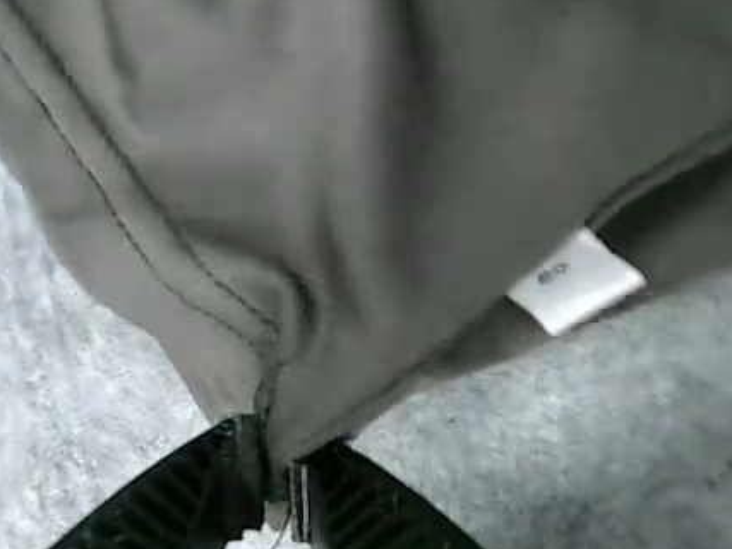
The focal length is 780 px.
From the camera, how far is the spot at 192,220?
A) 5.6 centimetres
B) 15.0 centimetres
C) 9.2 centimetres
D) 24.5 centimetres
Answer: B) 15.0 centimetres
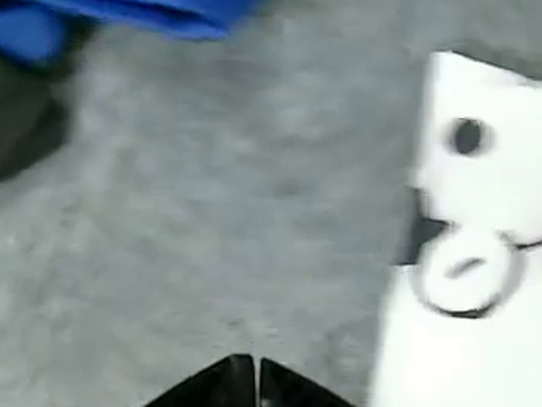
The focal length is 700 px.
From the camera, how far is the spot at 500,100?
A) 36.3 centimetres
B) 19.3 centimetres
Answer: B) 19.3 centimetres
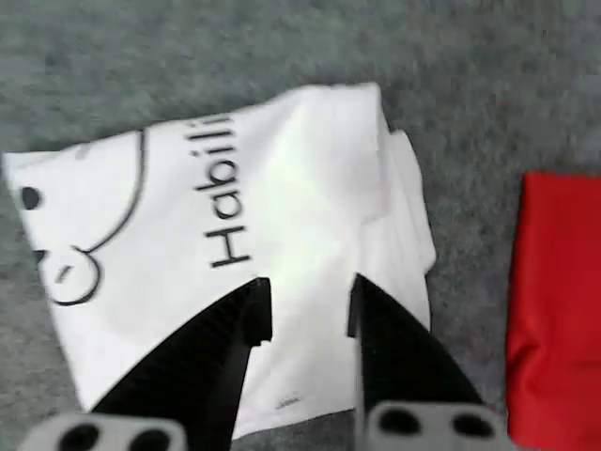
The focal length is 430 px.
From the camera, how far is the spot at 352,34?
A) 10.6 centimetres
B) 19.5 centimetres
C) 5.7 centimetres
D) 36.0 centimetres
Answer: B) 19.5 centimetres
